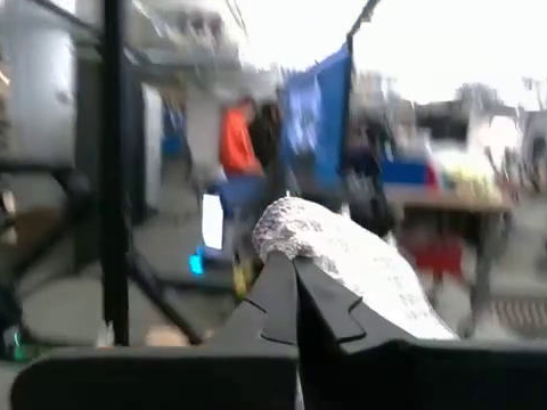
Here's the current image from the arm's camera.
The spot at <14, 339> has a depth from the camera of 0.652m.
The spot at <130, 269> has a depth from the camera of 0.615m.
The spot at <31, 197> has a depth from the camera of 3.210m.
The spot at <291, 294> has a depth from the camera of 0.080m.
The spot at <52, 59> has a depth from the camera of 3.627m.
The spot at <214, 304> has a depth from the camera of 0.980m.
